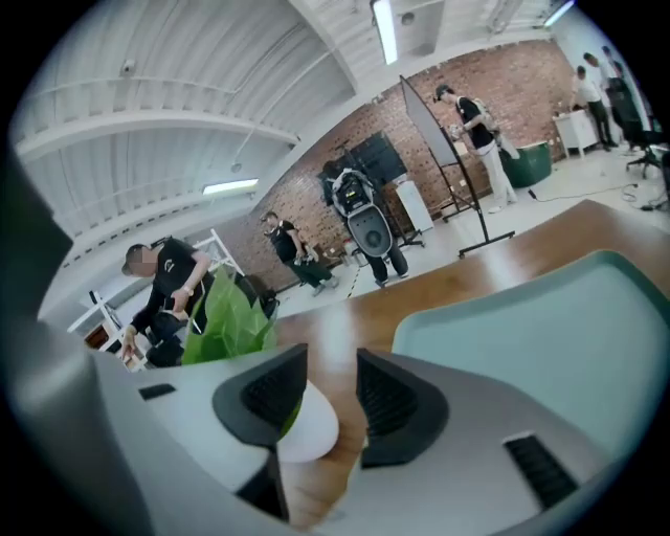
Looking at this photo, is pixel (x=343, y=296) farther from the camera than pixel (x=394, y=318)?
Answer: yes
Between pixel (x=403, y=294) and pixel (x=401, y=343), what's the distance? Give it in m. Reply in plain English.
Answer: Straight-line distance, pixel (x=403, y=294) to pixel (x=401, y=343): 0.12 m.
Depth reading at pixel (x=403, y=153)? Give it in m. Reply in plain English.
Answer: The camera sees pixel (x=403, y=153) at a depth of 2.26 m.
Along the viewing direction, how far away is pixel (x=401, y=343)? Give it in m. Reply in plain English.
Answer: The image puts pixel (x=401, y=343) at a depth of 0.19 m.
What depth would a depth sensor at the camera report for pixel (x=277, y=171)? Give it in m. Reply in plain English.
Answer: Looking through the camera, pixel (x=277, y=171) is about 3.18 m away.
